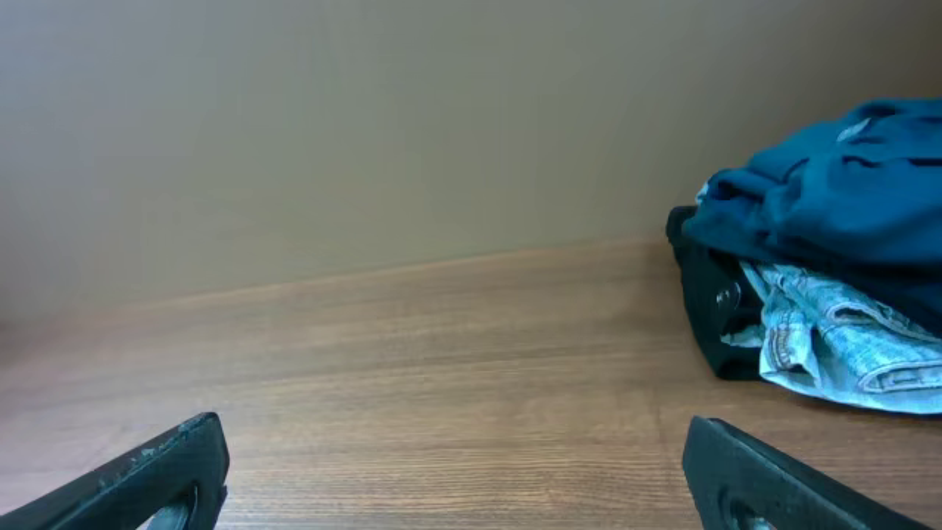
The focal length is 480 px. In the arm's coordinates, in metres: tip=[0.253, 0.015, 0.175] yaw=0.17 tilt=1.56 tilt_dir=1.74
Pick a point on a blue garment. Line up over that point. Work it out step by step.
Blue garment: at (848, 354)
Where the gripper would land: below the picture
Error right in the picture: about 0.207 m
Error up in the picture: about 0.166 m
Picture right, in the arm's axes = (cos(yaw), sin(yaw)) = (cos(0.17), sin(0.17)) = (0.986, 0.169)
Picture up, in the arm's axes = (-sin(yaw), cos(yaw)) = (-0.169, 0.986)
Move = error right * picture right + error up * picture up = 0.207 * (0.986, 0.169) + 0.166 * (-0.169, 0.986) = (0.176, 0.199) m
New position = tip + move = (0.253, 0.015) + (0.176, 0.199) = (0.429, 0.214) m
Distance to move = sqrt(0.176^2 + 0.199^2) = 0.266 m
Already lined up (within 0.02 m)? 0.266 >= 0.02, so no
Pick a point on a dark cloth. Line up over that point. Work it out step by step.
Dark cloth: at (721, 299)
Where the gripper would land: below the picture
Error right in the picture: about 0.174 m
Error up in the picture: about 0.258 m
Picture right, in the arm's axes = (cos(yaw), sin(yaw)) = (cos(0.17), sin(0.17)) = (0.986, 0.169)
Picture up, in the arm's axes = (-sin(yaw), cos(yaw)) = (-0.169, 0.986)
Move = error right * picture right + error up * picture up = 0.174 * (0.986, 0.169) + 0.258 * (-0.169, 0.986) = (0.128, 0.284) m
New position = tip + move = (0.253, 0.015) + (0.128, 0.284) = (0.381, 0.299) m
Distance to move = sqrt(0.128^2 + 0.284^2) = 0.312 m
Already lined up (within 0.02 m)? 0.312 >= 0.02, so no
